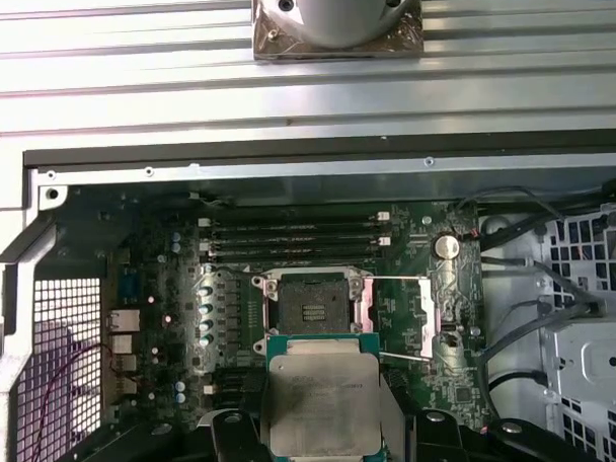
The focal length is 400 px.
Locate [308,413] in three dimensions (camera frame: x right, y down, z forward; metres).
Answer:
(0.000, 0.072, 0.157)

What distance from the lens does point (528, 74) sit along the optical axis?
376 mm

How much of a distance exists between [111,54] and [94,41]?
0.070ft

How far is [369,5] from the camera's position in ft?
1.075

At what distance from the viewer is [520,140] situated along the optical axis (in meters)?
0.198

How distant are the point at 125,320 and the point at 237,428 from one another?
245mm

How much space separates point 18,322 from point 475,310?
1.055 feet

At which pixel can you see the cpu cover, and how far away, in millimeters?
(424,327), 294 millimeters

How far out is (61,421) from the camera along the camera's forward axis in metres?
0.249

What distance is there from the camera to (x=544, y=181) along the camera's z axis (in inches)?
11.30

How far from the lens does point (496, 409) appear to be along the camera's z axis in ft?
1.130

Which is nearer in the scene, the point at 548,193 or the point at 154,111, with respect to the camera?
the point at 548,193

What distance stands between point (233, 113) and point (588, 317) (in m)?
0.327

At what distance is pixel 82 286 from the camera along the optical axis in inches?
11.03

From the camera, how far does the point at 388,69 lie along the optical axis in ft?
1.248

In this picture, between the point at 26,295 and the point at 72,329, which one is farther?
the point at 72,329

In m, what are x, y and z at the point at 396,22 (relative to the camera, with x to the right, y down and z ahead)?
(0.081, -0.192, 0.371)

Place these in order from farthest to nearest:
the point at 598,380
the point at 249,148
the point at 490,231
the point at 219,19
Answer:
the point at 219,19
the point at 490,231
the point at 598,380
the point at 249,148
